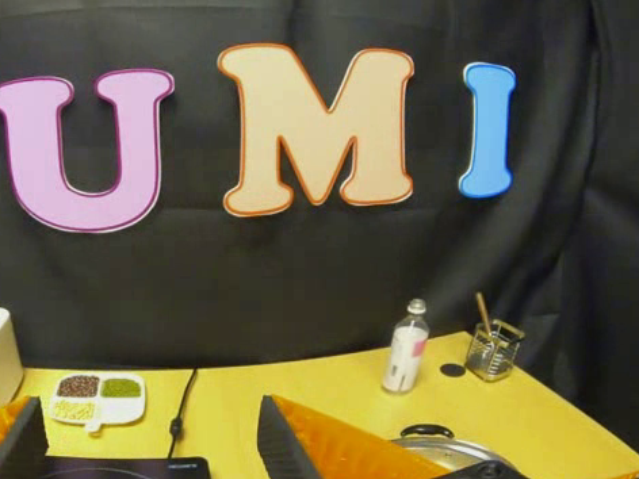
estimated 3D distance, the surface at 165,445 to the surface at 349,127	0.623 m
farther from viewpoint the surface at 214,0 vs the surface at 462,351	the surface at 462,351
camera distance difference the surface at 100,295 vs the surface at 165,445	0.138 m
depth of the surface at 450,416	0.661 m
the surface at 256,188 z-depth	0.684 m
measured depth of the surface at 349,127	0.698 m
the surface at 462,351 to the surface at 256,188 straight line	0.592 m
